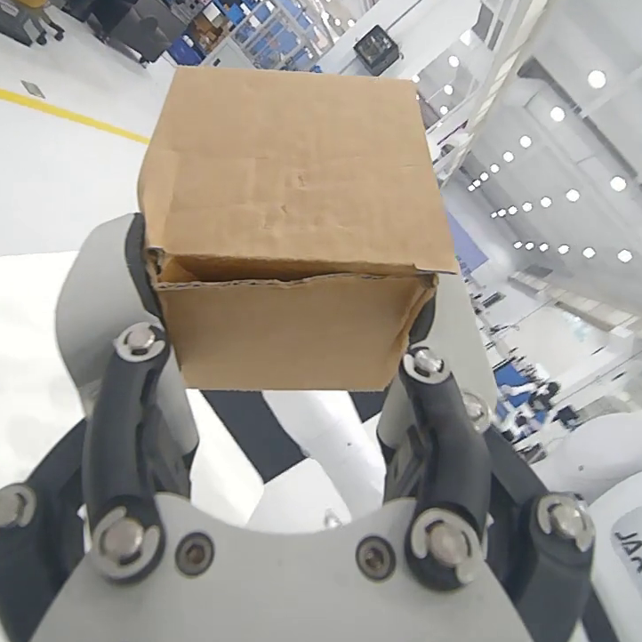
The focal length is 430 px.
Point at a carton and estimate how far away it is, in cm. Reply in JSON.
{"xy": [299, 176], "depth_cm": 11.2}
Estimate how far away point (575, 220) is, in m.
7.939
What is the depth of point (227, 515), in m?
0.701
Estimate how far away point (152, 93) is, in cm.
446.6
